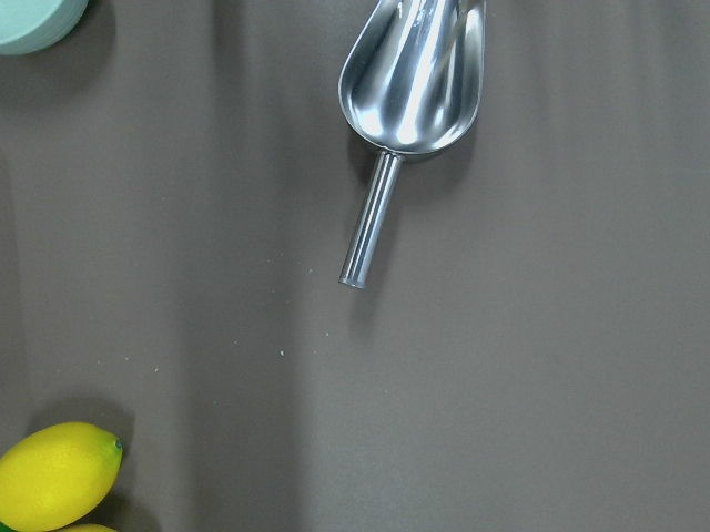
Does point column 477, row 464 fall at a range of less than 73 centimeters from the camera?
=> Yes.
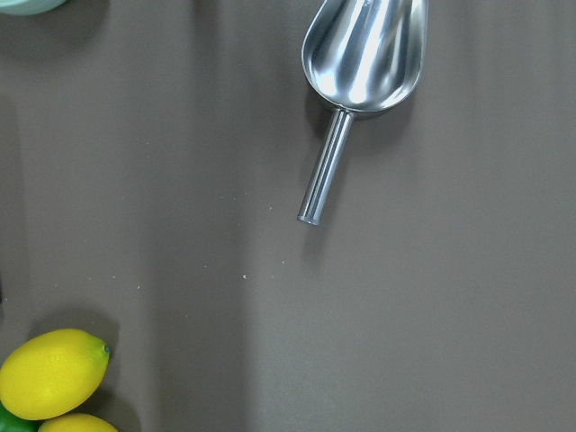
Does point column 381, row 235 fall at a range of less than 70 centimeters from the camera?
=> Yes.
